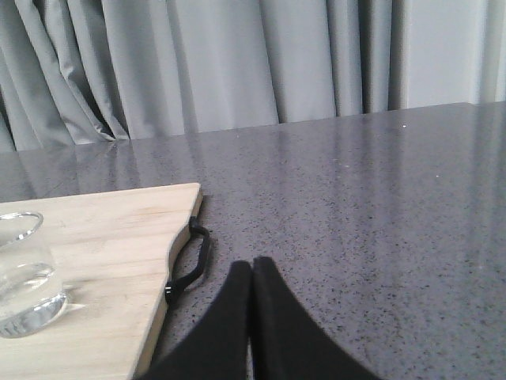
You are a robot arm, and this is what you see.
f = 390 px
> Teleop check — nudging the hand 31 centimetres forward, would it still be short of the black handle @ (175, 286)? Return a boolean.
False
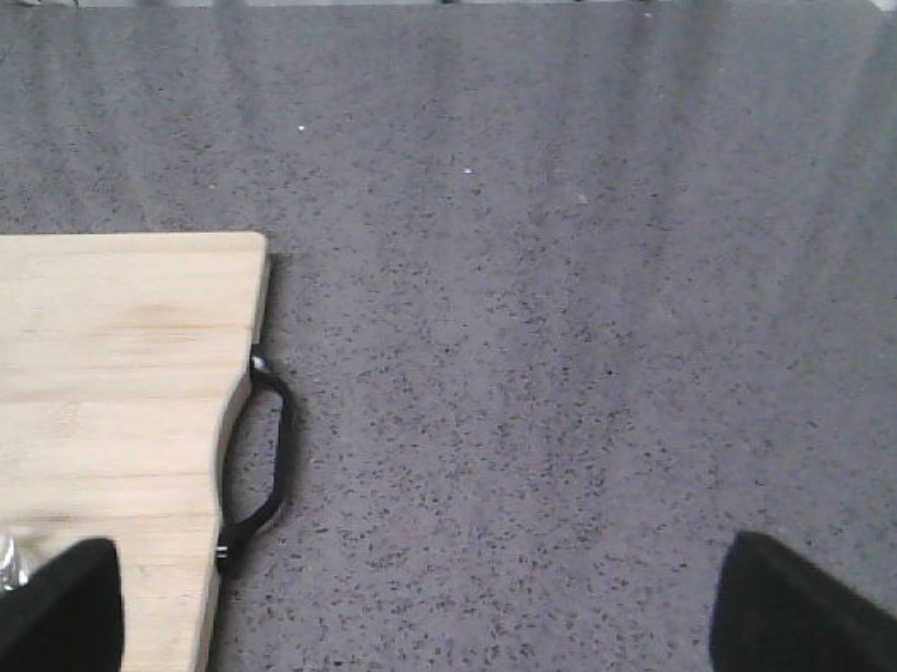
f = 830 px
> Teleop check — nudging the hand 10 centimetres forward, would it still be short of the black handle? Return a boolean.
True
